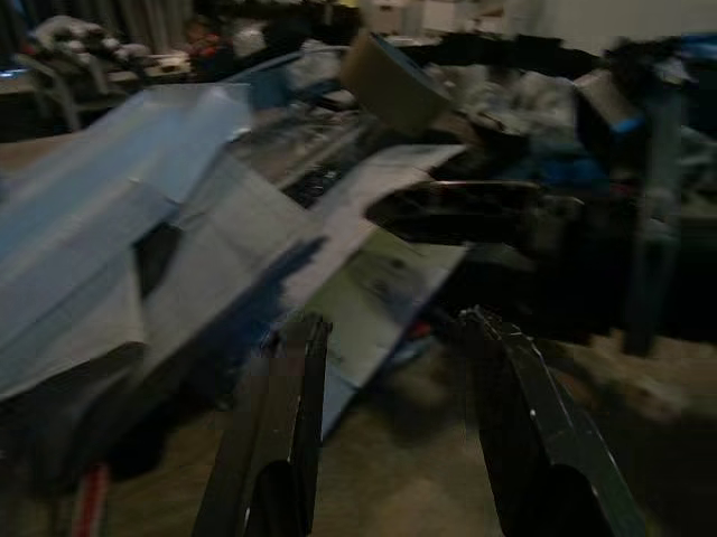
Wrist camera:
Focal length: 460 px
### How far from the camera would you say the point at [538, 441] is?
6.8 centimeters

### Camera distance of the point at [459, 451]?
17.1 centimeters

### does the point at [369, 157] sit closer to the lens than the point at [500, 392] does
no

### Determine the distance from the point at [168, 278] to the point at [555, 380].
12.8 centimeters

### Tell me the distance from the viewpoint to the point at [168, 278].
15.6 centimeters

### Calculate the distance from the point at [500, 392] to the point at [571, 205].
11.2 centimeters

